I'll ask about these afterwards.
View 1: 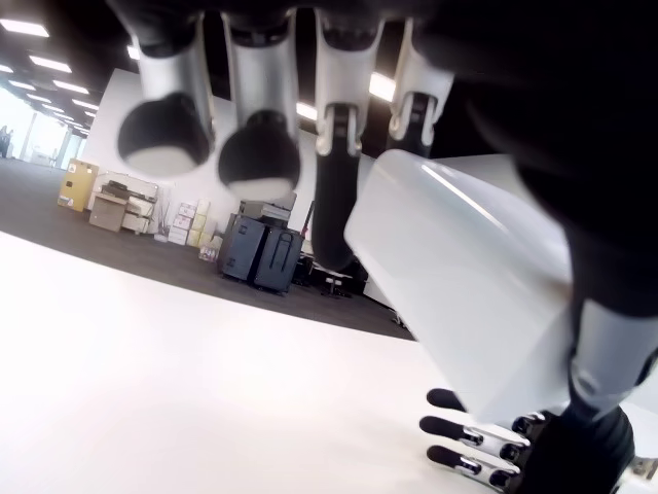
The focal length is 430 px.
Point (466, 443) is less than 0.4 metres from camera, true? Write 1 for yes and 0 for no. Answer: 1
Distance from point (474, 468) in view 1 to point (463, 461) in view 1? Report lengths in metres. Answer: 0.010 metres
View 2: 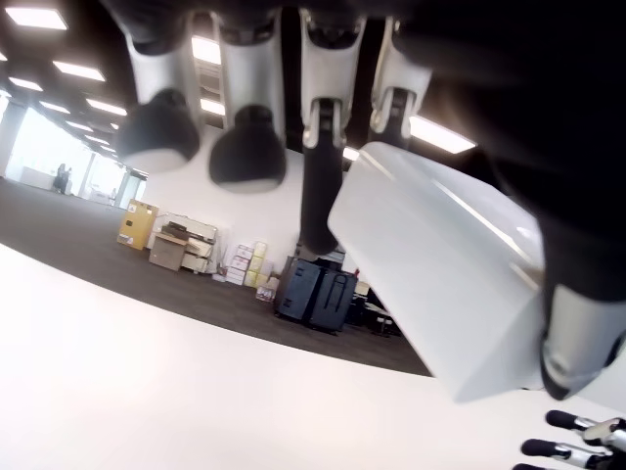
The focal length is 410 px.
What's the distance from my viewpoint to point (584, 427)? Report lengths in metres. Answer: 0.194 metres
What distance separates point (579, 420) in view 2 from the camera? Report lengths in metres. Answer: 0.201 metres
